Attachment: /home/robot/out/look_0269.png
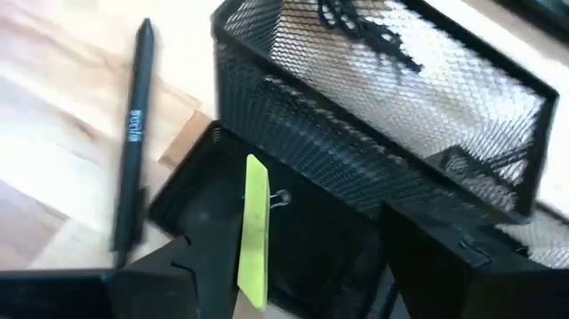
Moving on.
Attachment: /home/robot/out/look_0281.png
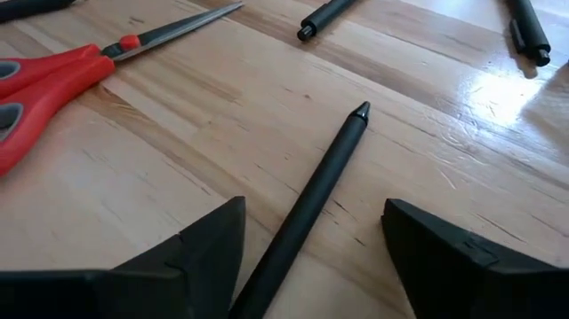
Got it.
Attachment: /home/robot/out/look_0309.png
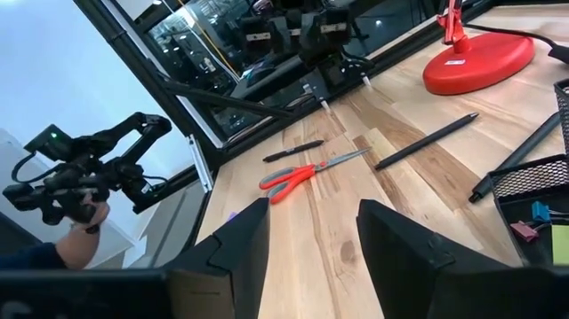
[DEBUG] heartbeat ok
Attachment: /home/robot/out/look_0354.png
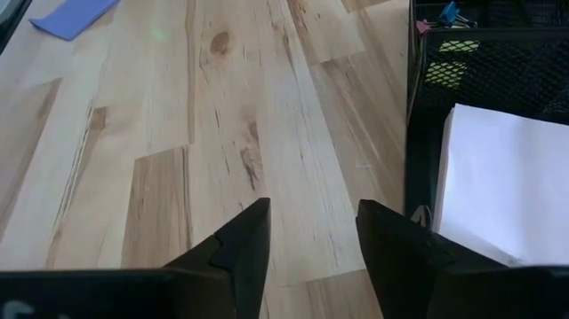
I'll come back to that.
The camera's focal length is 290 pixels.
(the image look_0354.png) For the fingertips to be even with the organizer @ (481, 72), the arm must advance 0.046 metres.
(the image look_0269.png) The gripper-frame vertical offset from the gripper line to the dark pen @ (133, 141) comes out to 0.011 metres up.
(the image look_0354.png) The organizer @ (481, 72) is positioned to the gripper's right.
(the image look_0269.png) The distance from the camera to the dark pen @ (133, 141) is 0.154 metres.
